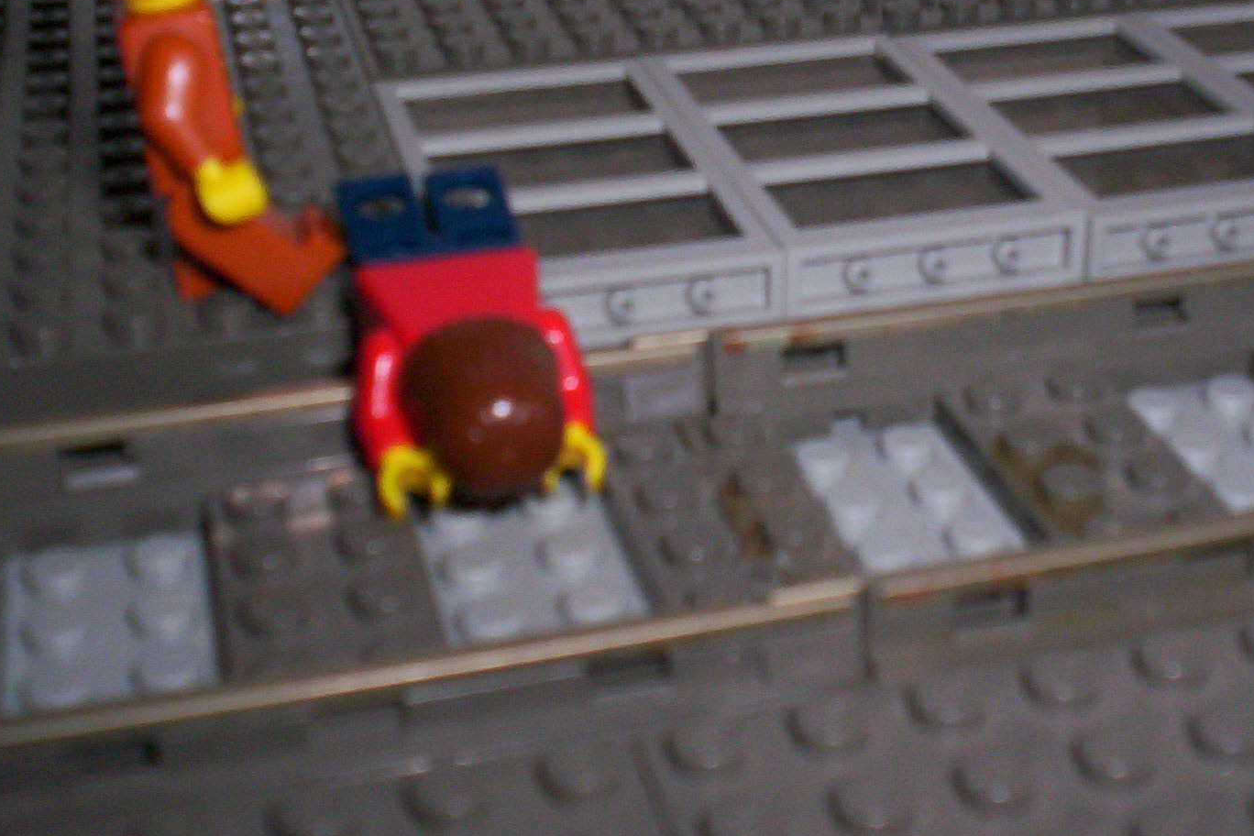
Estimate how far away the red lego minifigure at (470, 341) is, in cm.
17.3
